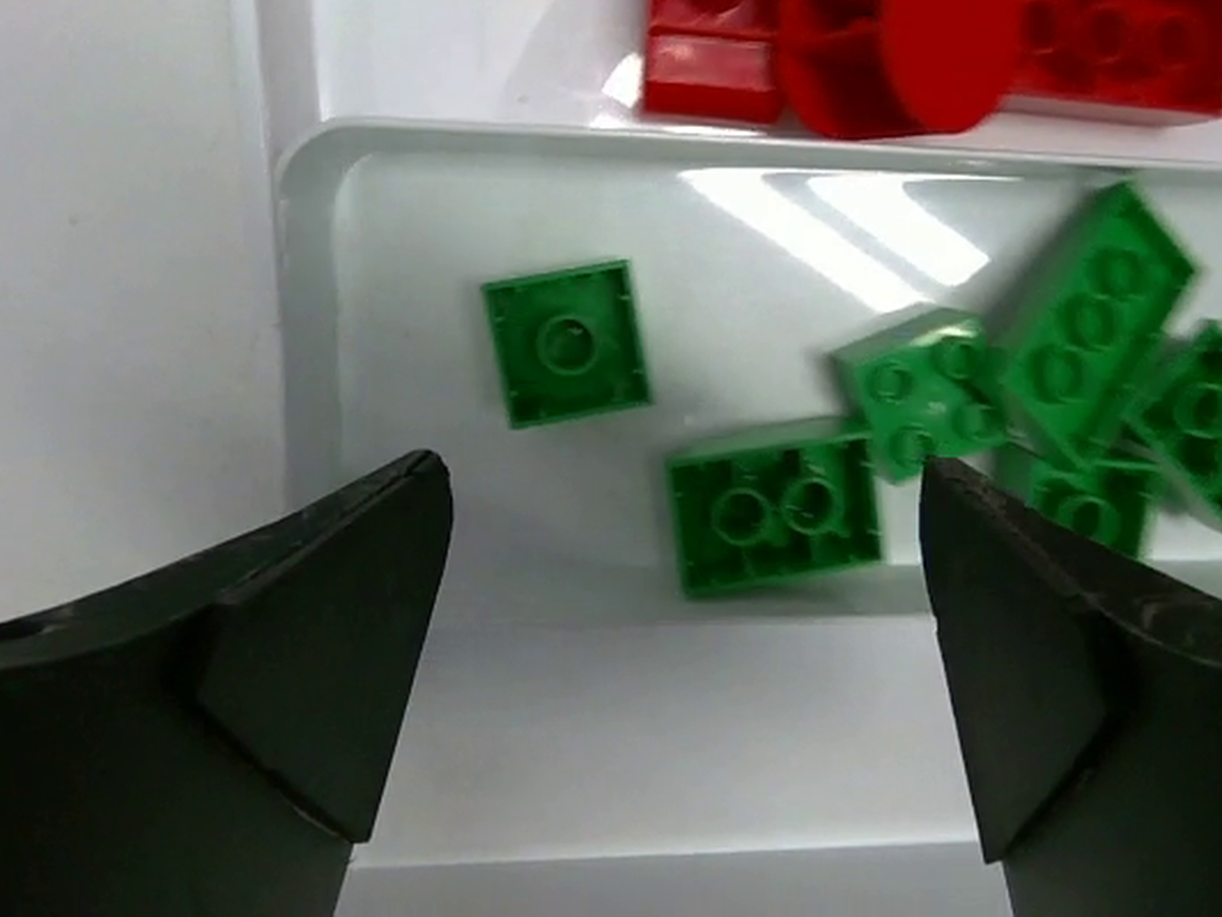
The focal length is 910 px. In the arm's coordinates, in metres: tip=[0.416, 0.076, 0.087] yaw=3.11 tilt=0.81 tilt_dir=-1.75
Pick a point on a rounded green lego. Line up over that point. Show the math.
Rounded green lego: at (738, 513)
Spot straight below the gripper: (648, 417)
Error right in the image ~ 0.019 m
Error up in the image ~ -0.020 m
Image right, in the arm's axes = (cos(yaw), sin(yaw)) = (cos(3.11), sin(3.11)) = (-1.000, 0.032)
Image up, in the arm's axes = (-sin(yaw), cos(yaw)) = (-0.032, -1.000)
Move = error right * image right + error up * image up = 0.019 * (-1.000, 0.032) + (-0.020) * (-0.032, -1.000) = (-0.018, 0.021) m
Goal = tip + move = (0.416, 0.076) + (-0.018, 0.021) = (0.398, 0.097) m
Distance to move = sqrt((-0.018)**2 + 0.021**2) = 0.028 m
Lined up already (within 0.02 m)? 0.028 >= 0.02, so no
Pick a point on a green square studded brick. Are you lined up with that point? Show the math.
Green square studded brick: at (917, 378)
Spot straight below the gripper: (648, 417)
Error right in the image ~ 0.060 m
Error up in the image ~ 0.011 m
Image right, in the arm's axes = (cos(yaw), sin(yaw)) = (cos(3.11), sin(3.11)) = (-1.000, 0.032)
Image up, in the arm's axes = (-sin(yaw), cos(yaw)) = (-0.032, -1.000)
Move = error right * image right + error up * image up = 0.060 * (-1.000, 0.032) + 0.011 * (-0.032, -1.000) = (-0.060, -0.009) m
Goal = tip + move = (0.416, 0.076) + (-0.060, -0.009) = (0.356, 0.067) m
Distance to move = sqrt((-0.060)**2 + (-0.009)**2) = 0.061 m
Lined up (within 0.02 m)? 0.061 >= 0.02, so no
